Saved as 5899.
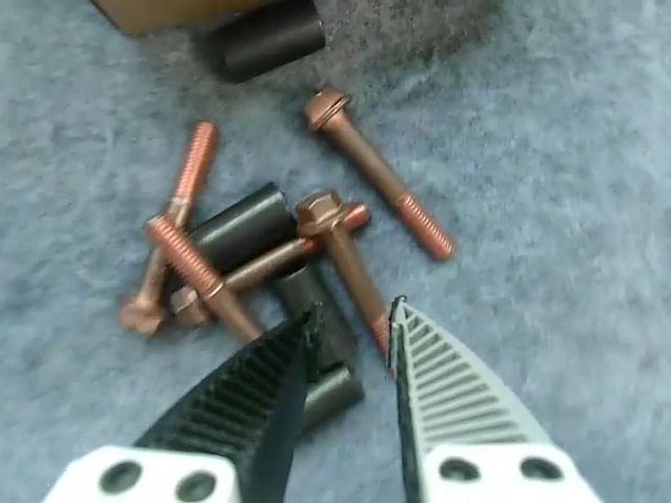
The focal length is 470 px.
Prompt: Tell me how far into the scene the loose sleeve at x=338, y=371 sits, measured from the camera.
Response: 17.0 cm.

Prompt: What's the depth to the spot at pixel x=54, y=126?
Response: 17.0 cm.

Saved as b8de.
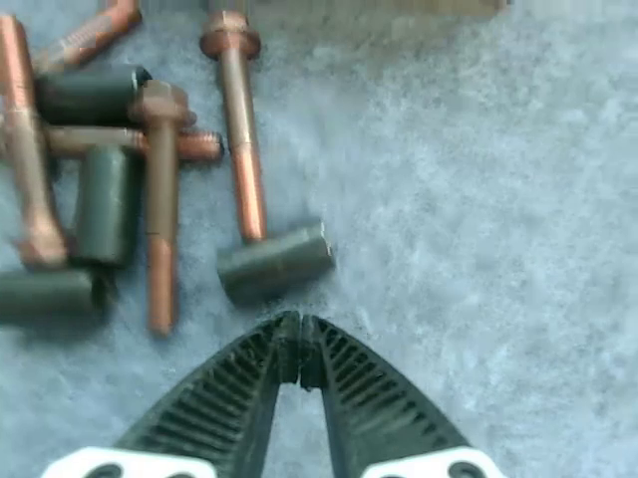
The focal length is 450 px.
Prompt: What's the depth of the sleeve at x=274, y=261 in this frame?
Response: 13.5 cm.

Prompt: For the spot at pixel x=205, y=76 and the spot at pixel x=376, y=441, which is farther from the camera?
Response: The spot at pixel x=205, y=76.

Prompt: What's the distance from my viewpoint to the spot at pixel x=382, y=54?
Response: 16.2 cm.

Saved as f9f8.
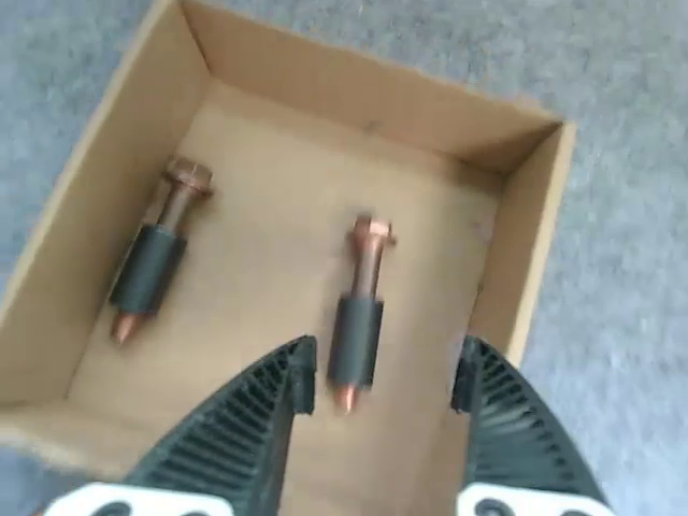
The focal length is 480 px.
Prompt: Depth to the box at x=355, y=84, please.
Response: 19.2 cm.

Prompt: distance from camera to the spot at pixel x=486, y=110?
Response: 18.2 cm.

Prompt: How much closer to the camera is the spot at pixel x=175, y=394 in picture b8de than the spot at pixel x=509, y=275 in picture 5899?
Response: 9.4 cm.

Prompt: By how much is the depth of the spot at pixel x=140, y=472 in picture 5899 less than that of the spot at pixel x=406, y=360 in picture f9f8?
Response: 12.3 cm.

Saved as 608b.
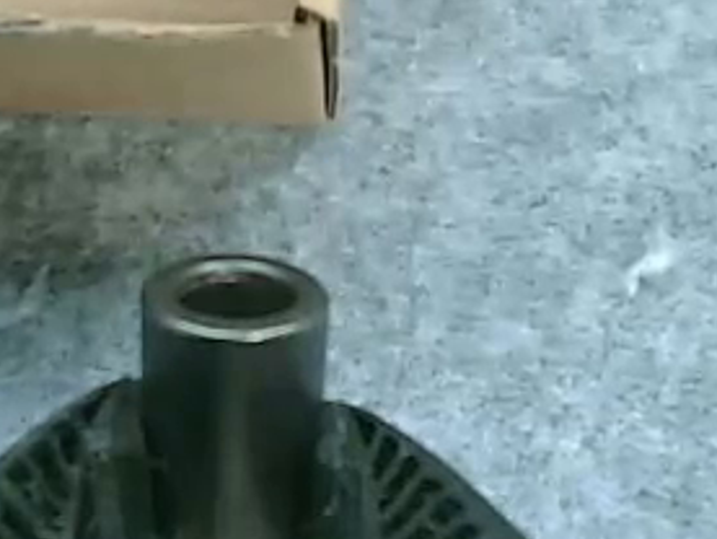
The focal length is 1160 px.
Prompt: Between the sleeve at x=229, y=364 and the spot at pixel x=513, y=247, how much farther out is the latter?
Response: 8.3 cm.

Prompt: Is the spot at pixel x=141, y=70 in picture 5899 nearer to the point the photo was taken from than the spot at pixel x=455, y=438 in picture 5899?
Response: Nope.

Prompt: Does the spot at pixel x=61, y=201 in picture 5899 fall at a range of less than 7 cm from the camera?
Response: Nope.

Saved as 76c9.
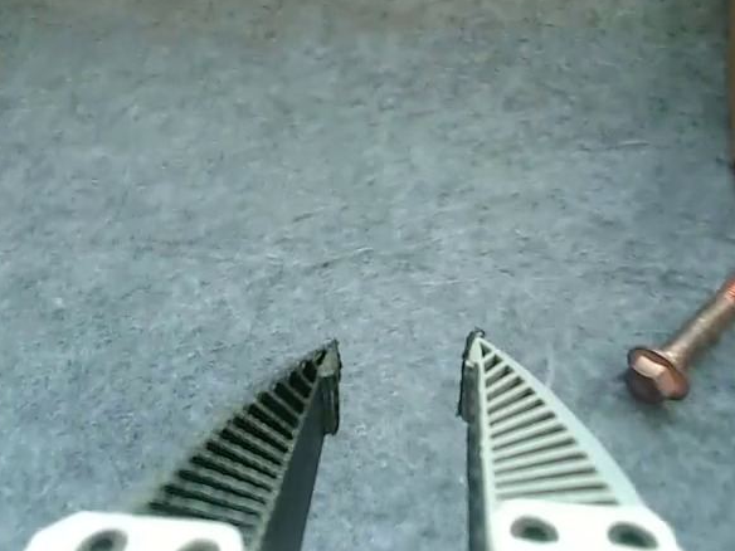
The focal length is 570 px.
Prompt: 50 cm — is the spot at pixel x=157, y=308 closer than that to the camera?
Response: Yep.

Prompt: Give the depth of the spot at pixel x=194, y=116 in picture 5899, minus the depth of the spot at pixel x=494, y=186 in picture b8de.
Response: 2.4 cm.

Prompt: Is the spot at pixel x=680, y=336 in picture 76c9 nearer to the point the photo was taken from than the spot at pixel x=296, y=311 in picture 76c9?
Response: Yep.

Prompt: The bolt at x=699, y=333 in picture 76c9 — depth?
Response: 19.0 cm.

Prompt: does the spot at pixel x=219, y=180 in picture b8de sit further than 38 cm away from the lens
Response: Nope.

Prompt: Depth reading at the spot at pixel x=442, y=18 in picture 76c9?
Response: 30.8 cm.

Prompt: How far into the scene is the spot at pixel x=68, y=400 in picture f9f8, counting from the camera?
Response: 18.6 cm.

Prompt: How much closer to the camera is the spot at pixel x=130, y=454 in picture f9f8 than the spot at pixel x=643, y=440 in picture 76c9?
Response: 3.3 cm.

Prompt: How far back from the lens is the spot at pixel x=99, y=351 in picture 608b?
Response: 18.8 cm.

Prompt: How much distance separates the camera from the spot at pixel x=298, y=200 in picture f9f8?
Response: 21.0 cm.

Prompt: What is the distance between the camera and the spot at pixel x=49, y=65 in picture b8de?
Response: 15.7 cm.

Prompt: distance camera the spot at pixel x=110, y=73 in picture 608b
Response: 16.2 cm.

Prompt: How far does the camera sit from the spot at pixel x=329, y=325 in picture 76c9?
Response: 22.0 cm.

